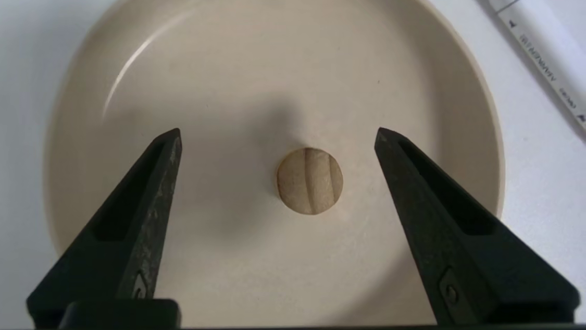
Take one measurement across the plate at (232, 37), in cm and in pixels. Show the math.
Physical size ≈ 21.1 cm
Edges: (47, 142), (501, 142)
Size in pixels = 501 - 47 = 454 px
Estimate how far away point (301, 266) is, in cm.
17.9
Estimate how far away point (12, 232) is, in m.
0.20
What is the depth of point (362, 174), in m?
0.18
